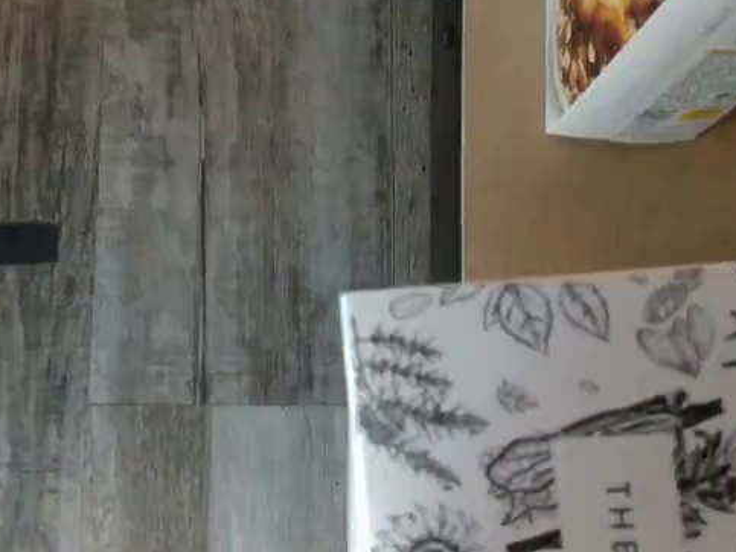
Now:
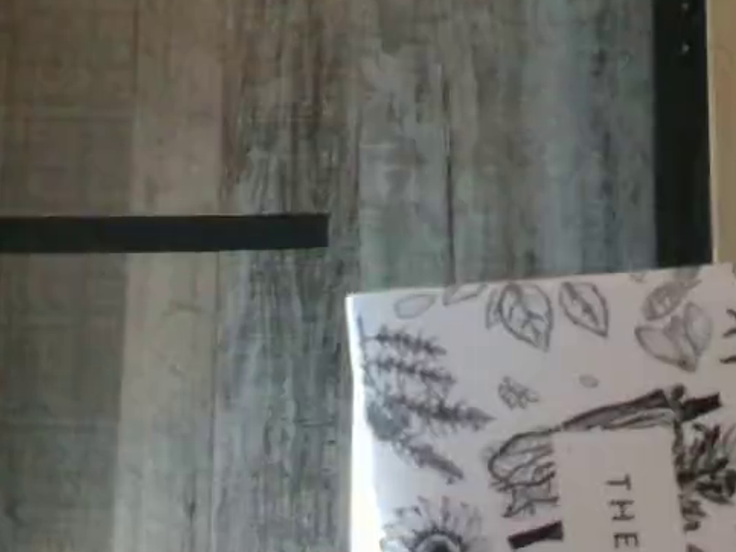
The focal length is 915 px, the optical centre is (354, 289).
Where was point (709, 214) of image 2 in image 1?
[460, 224]
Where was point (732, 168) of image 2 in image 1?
[484, 172]
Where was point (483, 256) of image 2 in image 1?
[239, 273]
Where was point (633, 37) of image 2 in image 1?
[414, 28]
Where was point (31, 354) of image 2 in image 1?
out of view
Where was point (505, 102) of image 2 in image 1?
[269, 99]
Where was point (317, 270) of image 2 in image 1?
[43, 289]
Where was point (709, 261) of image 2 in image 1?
[460, 278]
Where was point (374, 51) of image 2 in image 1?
[119, 38]
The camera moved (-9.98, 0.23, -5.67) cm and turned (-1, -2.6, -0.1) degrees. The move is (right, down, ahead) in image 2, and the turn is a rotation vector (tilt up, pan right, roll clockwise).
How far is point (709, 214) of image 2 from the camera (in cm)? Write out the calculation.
Match in image 1: (460, 224)
Lens distortion: small
Without the rotation = (460, 224) rotated by (1, 2.6, 0.1) degrees = (503, 208)
Parallax in x = 503 - 709 = -206 px
Pixels from centre = 503 - 354 = 149 px
Depth = (focal length * move right - pixels from centre * move ahead) / parallax = (915 * (-9.98) - 149 * (-5.67)) / (-206) = (-9131.7 - (-844.83)) / (-206) = -8286.87 / (-206) = 40.2 cm
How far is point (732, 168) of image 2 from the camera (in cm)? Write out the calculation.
Match in image 1: (484, 172)
Lens distortion: small
Without the rotation = (484, 172) rotated by (1, 2.6, 0.1) degrees = (527, 155)
Parallax in x = 527 - 732 = -205 px
Pixels from centre = 527 - 354 = 173 px
Depth = (focal length * move right - pixels from centre * move ahead) / parallax = (915 * (-9.98) - 173 * (-5.67)) / (-205) = (-9131.7 - (-980.91)) / (-205) = -8150.79 / (-205) = 39.8 cm
